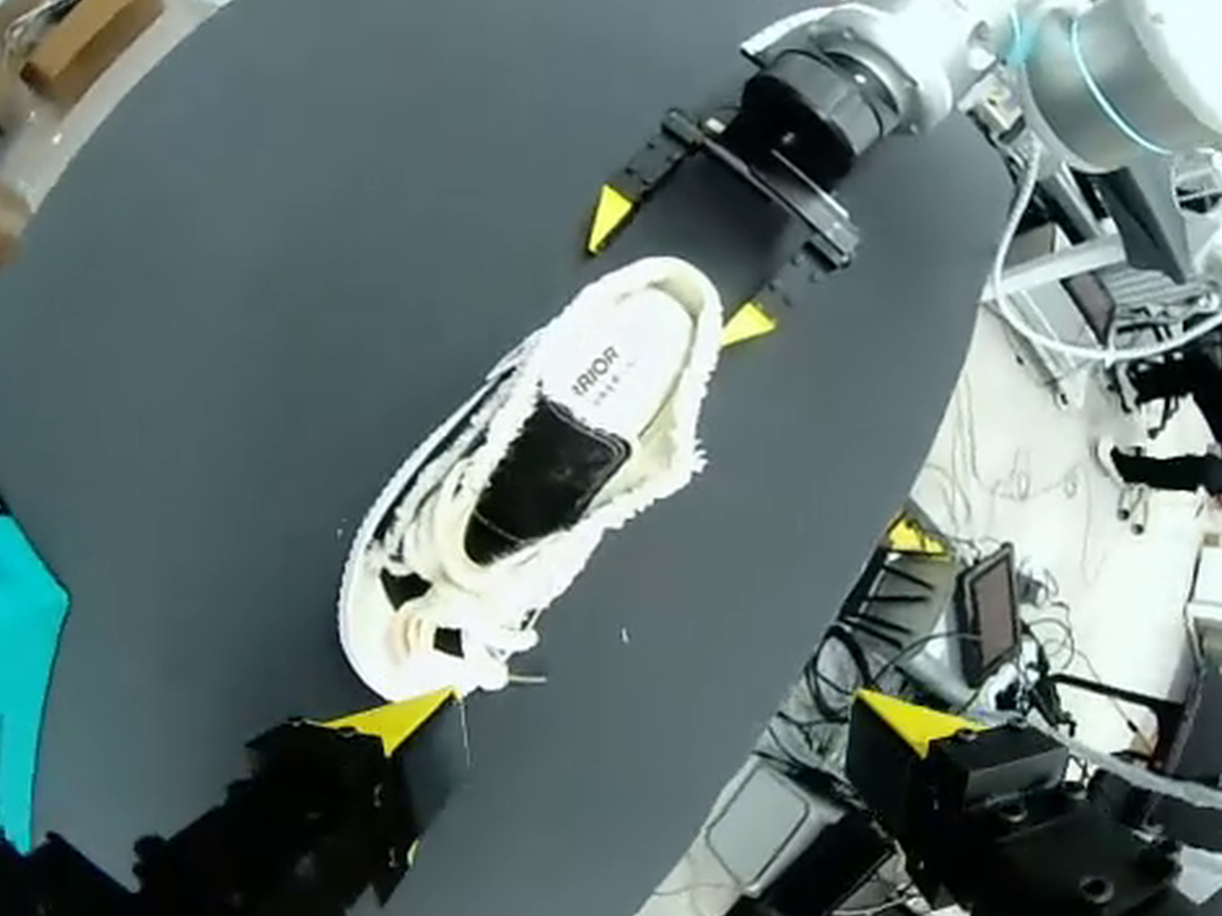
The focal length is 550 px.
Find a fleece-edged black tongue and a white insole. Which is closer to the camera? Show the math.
Fleece-edged black tongue: pixel (559, 465), depth ≈ 19.7 cm
White insole: pixel (616, 369), depth ≈ 27.2 cm
Comparison: 19.7 < 27.2
Closer to the camera: fleece-edged black tongue
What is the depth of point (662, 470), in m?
0.204
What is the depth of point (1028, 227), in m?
1.322
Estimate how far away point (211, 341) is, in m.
0.224
